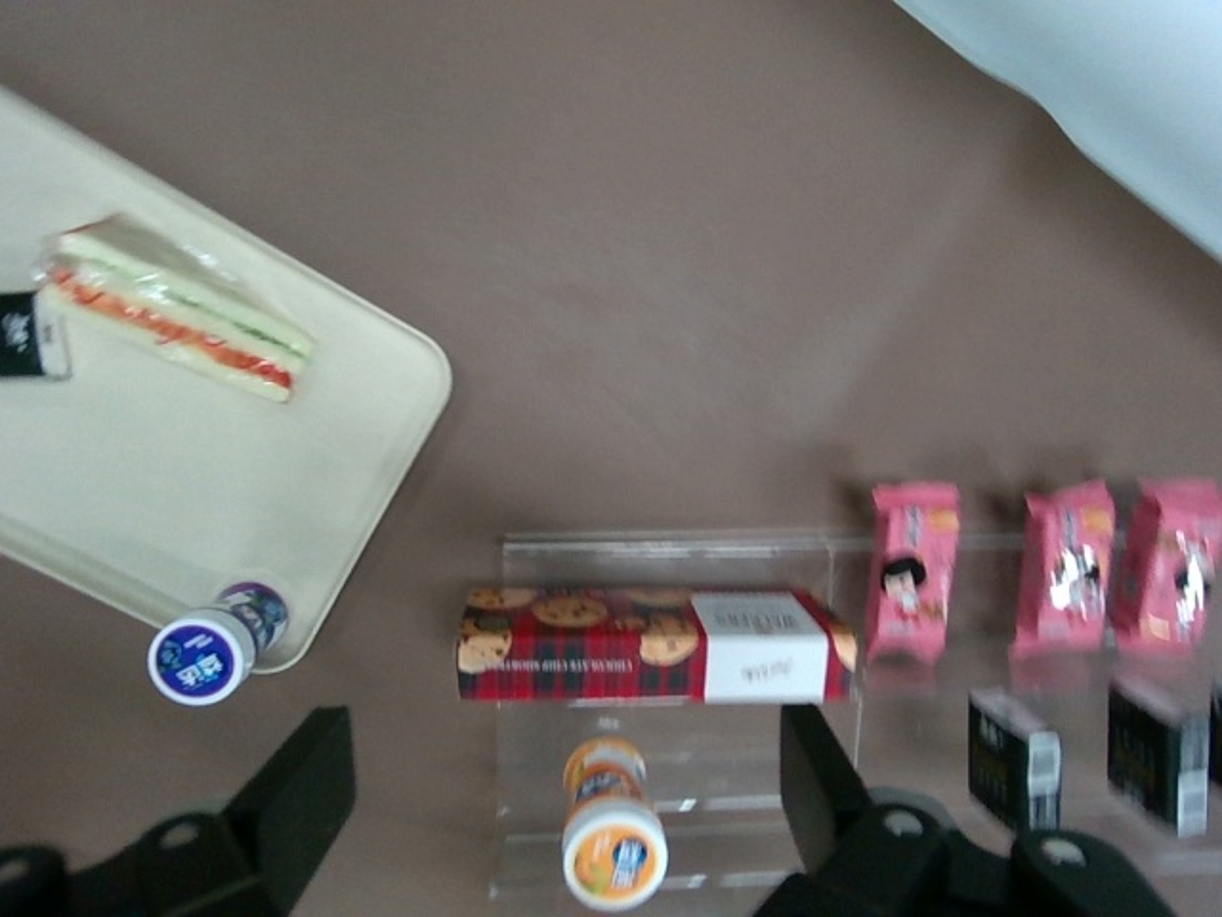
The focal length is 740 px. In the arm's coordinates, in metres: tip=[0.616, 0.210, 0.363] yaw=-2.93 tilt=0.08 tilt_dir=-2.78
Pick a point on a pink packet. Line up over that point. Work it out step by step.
Pink packet: at (919, 514)
Where the gripper would land: (568, 474)
Error right in the image ≈ 0.230 m
Error up in the image ≈ -0.025 m
Image right, in the arm's axes = (cos(yaw), sin(yaw)) = (cos(-2.93), sin(-2.93)) = (-0.978, -0.210)
Image up, in the arm's axes = (-sin(yaw), cos(yaw)) = (0.210, -0.978)
Move = error right × image right + error up × image up = 0.230 × (-0.978, -0.210) + (-0.025) × (0.210, -0.978) = (-0.230, -0.024) m
New position = tip + move = (0.616, 0.210) + (-0.230, -0.024) = (0.386, 0.186) m
Length of the move = √((-0.230)² + (-0.024)²) = 0.231 m
Already lined up (within 0.02 m)? 0.231 ≥ 0.02, so no
